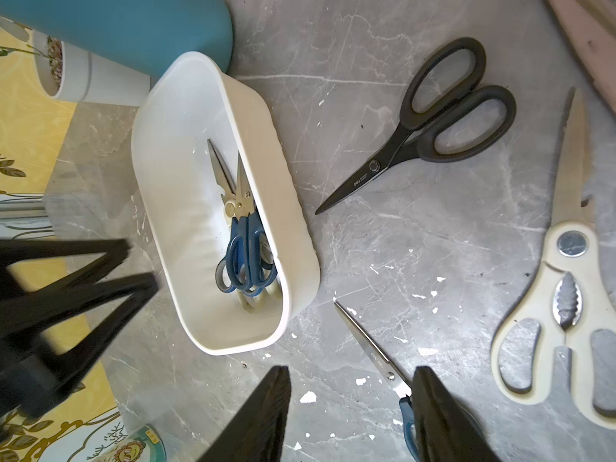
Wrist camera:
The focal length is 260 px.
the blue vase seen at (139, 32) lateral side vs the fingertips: left
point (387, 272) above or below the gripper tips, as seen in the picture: above
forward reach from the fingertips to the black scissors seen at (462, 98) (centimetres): 14
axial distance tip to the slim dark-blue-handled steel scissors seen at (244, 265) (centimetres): 16
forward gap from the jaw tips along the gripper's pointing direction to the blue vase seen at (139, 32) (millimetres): 191
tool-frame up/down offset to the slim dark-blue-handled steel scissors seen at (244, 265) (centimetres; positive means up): -6
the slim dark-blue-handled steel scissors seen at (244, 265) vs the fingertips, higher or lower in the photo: higher
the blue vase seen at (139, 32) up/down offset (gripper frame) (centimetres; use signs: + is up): 13
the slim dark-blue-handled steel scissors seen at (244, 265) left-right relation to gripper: left
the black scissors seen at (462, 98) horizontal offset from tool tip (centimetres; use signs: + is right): 8
